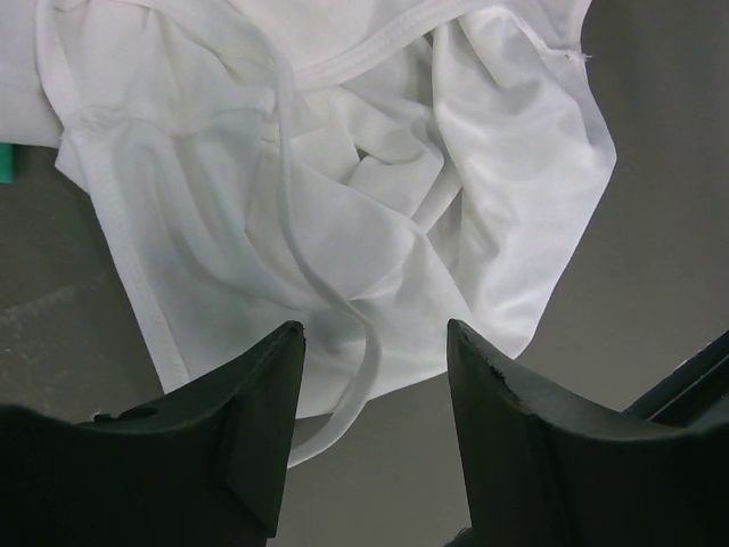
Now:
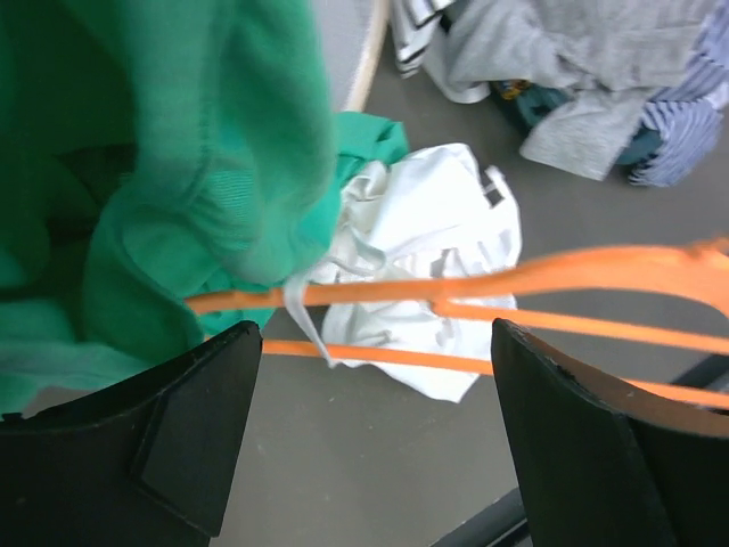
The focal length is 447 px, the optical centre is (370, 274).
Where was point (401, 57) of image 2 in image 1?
out of view
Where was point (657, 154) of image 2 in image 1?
out of view
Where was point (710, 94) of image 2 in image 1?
out of view
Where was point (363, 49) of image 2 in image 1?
out of view
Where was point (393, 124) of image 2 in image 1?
out of view
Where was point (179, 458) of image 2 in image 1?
on the gripper
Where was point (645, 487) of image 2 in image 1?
on the gripper
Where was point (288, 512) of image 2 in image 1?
out of view
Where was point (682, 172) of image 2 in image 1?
out of view
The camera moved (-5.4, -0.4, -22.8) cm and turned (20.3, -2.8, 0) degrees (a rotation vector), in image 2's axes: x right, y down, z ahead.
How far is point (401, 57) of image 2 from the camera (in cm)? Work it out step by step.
In image 1: out of view, so can't triangulate
Depth by eye ≈ 39.6 cm
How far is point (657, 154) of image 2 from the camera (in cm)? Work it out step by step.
In image 1: out of view, so can't triangulate
Depth by eye ≈ 43.6 cm
